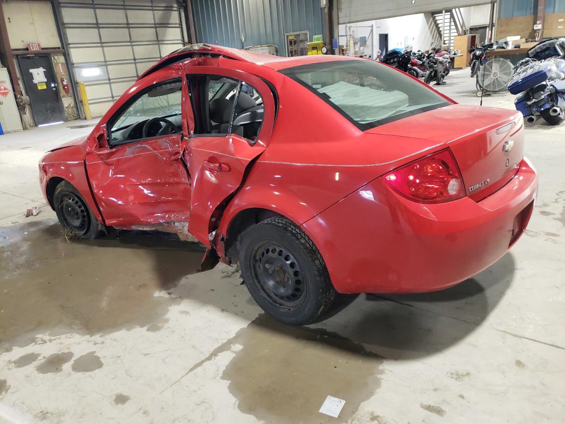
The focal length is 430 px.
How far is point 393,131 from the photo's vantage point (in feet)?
6.72

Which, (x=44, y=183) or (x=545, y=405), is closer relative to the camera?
(x=545, y=405)

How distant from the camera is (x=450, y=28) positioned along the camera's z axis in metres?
26.5

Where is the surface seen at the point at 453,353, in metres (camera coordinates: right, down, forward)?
(0.86, 0.71, 2.15)

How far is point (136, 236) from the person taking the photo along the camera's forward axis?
161 inches

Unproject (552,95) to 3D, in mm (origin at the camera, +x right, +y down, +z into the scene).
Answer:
(4494, -1941, 7156)

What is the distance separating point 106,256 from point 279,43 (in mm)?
16090

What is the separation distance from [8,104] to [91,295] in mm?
13689

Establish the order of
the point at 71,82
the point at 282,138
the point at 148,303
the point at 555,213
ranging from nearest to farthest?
the point at 282,138 < the point at 148,303 < the point at 555,213 < the point at 71,82

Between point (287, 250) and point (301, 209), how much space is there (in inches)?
11.2

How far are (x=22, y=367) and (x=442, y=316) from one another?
7.69ft

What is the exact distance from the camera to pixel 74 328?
2.67 meters

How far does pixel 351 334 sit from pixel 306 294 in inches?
13.9

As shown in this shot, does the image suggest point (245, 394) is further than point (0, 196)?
No

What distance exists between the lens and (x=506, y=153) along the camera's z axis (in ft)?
7.20

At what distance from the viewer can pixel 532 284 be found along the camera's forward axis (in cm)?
268

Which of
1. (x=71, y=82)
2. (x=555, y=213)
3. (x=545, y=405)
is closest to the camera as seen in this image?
(x=545, y=405)

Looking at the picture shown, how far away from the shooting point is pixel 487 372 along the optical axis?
6.56 ft

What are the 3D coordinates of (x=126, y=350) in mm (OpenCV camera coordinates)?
(-874, 773, 2412)

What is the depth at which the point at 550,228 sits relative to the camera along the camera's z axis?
346cm

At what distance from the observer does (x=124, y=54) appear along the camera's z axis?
1739 centimetres

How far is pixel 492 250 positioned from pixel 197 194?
5.53ft
